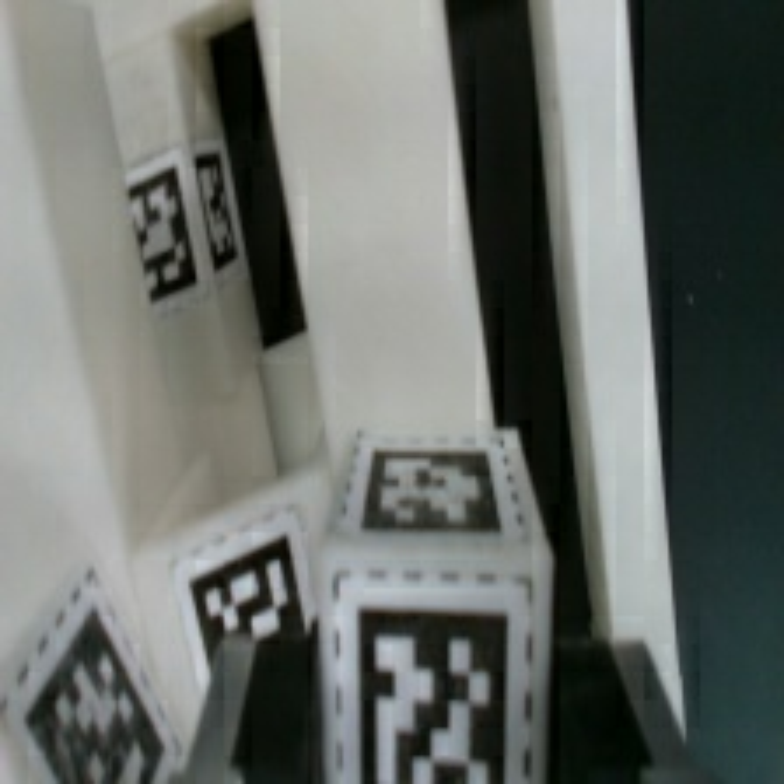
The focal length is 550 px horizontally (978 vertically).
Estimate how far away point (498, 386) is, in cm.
21.3
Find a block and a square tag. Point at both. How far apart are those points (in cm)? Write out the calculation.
Block: pixel (82, 705), depth ≈ 9.7 cm
Square tag: pixel (250, 582), depth ≈ 11.2 cm
Gap in the image plane ≈ 2.7 cm
Depth gap = 11.2 - 9.7 = 1.5 cm
Distance = sqrt(gap in the image plane^2 + depth gap^2) = sqrt(2.7^2 + 1.5^2) = 3.1 cm
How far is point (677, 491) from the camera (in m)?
0.22
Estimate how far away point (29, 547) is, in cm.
10.9
